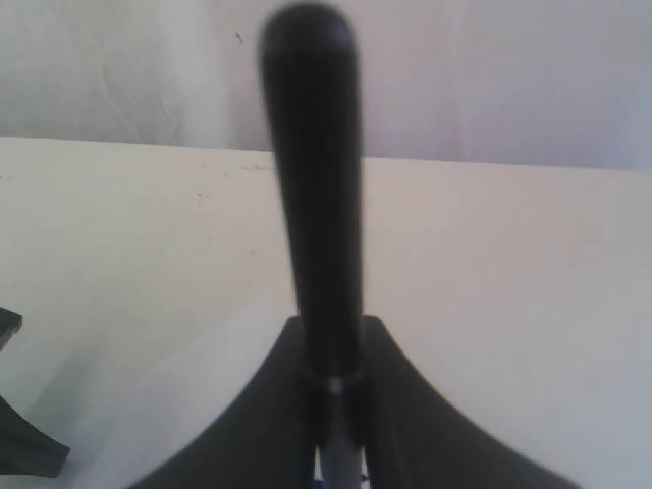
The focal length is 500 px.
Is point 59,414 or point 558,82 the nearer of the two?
point 59,414

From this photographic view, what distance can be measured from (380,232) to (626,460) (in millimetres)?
221

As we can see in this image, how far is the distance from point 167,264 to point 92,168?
9.10 inches

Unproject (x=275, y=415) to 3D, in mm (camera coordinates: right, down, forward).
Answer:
(-8, 29, 77)

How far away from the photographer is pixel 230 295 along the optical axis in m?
0.410

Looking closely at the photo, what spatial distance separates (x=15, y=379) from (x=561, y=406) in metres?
0.402

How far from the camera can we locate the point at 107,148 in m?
0.635

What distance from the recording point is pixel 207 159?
56.0 cm

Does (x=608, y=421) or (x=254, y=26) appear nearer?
(x=608, y=421)

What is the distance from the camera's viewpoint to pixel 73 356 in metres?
0.409

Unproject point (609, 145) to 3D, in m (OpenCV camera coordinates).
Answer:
(0.265, -0.073, 0.473)

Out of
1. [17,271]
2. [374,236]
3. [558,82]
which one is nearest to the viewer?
[374,236]

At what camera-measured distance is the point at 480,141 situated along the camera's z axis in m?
0.527

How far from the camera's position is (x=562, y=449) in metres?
0.274

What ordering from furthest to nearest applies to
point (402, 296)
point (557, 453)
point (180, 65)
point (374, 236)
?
point (180, 65) → point (374, 236) → point (402, 296) → point (557, 453)

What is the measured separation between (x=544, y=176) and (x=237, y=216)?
0.272 meters

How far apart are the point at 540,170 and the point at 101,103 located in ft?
2.076

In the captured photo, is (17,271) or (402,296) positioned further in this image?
(17,271)

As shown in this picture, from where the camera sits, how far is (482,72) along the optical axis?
1.546 ft

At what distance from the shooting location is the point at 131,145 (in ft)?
2.052

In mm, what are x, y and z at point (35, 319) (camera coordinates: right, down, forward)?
(-257, 85, 451)

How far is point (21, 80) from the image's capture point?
0.806 meters
